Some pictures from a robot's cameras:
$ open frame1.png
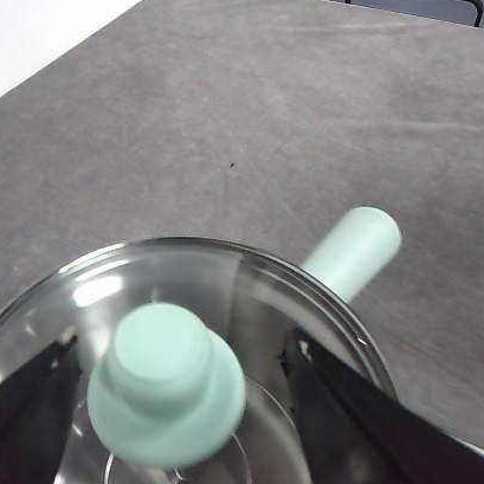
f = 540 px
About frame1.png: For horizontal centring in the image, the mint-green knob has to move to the right.
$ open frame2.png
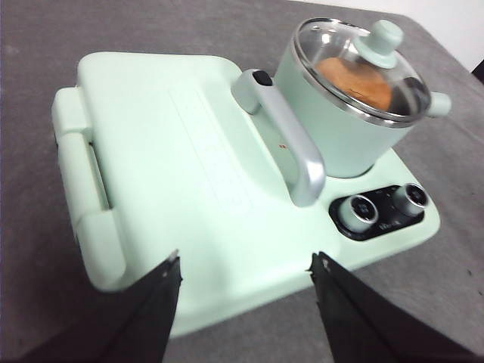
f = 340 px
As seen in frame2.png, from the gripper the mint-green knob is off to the right.
